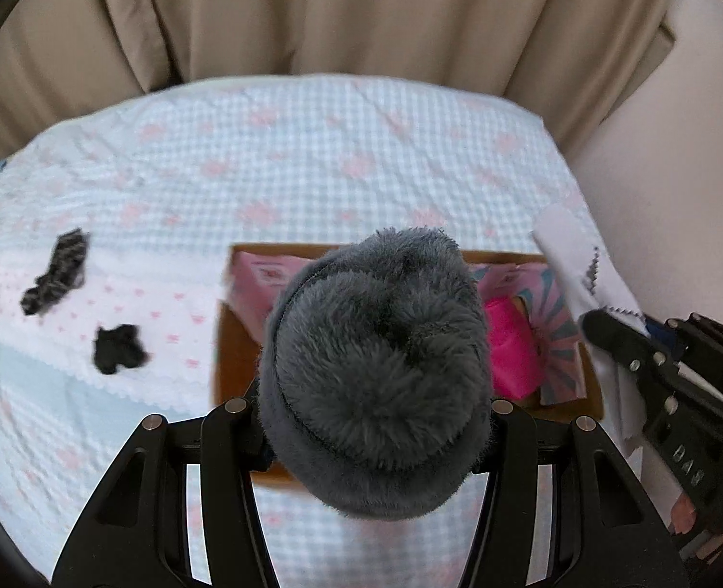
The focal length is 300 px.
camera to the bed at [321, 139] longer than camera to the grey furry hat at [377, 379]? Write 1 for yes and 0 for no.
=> 1
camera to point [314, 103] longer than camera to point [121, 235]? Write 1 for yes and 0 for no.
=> 1
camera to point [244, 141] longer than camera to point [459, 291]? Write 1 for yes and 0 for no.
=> 1
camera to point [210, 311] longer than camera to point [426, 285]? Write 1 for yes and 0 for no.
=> 1
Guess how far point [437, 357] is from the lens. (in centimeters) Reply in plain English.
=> Close to 6 cm.
